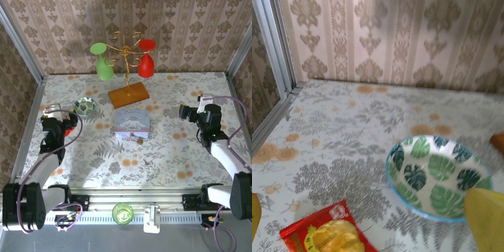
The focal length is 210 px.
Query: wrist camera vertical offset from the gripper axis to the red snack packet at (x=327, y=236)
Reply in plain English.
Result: Shift 135 millimetres down to line up.
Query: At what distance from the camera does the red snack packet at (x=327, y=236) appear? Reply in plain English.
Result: Close to 224 millimetres.
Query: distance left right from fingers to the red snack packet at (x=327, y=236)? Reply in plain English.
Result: Approximately 36 millimetres to the left.
